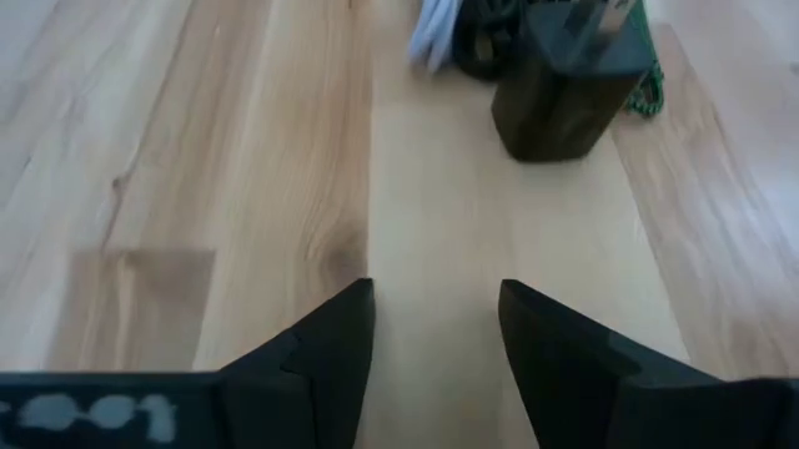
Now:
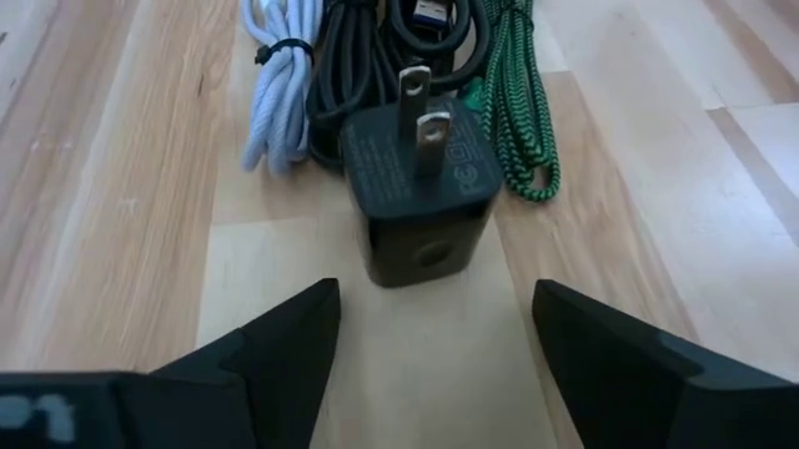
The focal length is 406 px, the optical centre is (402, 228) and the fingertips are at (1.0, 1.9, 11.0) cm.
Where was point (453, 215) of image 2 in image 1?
[612, 84]
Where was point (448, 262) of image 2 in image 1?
[581, 143]
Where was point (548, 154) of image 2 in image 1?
[658, 75]
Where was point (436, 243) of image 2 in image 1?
[588, 114]
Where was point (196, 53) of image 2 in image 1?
out of view
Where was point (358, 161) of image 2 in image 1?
[540, 38]
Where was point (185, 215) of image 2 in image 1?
[349, 99]
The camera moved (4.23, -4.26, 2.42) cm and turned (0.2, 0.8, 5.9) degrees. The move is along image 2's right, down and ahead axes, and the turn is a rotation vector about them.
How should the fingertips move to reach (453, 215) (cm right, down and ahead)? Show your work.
Same point in image 1: (612, 84)
Lens distortion: small
With the camera's turn undone = (612, 84) rotated by (-0.2, -0.8, -5.9) degrees = (589, 66)
Disparity in y = 66 - 215 = -149 px
Pixels from centre = 66 - 228 = -162 px
Depth = (focal length * move down - pixels from centre * move ahead) / disparity = (406 * (-4.26) - (-162) * 2.42) / (-149) = (-1729.56 - (-392.04)) / (-149) = -1337.52 / (-149) = 9.0 cm
Right of the camera = (x - centre x) * depth / focal length = (453 - 402) * 9.0 / 406 = 1.1 cm
Down from the camera = (y - centre y) * depth / focal length = (215 - 228) * 9.0 / 406 = -0.3 cm
From the fingertips = (right, down, depth) - fingertips = (1.1, -0.3, 9.0) - (1.0, 1.9, 11.0) = (0.1, -2.2, -2.0) cm
Would the fingertips close on that exact spot? no
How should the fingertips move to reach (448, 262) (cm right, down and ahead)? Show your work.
Same point in image 1: (581, 143)
Lens distortion: small
With the camera's turn undone = (581, 143) rotated by (-0.2, -0.8, -5.9) degrees = (565, 127)
Disparity in y = 127 - 262 = -135 px
Pixels from centre = 127 - 228 = -101 px
Depth = (focal length * move down - pixels from centre * move ahead) / disparity = (406 * (-4.26) - (-101) * 2.42) / (-135) = (-1729.56 - (-244.42)) / (-135) = -1485.14 / (-135) = 11.0 cm
Right of the camera = (x - centre x) * depth / focal length = (448 - 402) * 11.0 / 406 = 1.2 cm
Down from the camera = (y - centre y) * depth / focal length = (262 - 228) * 11.0 / 406 = 0.9 cm
From the fingertips = (right, down, depth) - fingertips = (1.2, 0.9, 11.0) - (1.0, 1.9, 11.0) = (0.2, -1.0, 0.0) cm
Would the fingertips close on that exact spot? yes
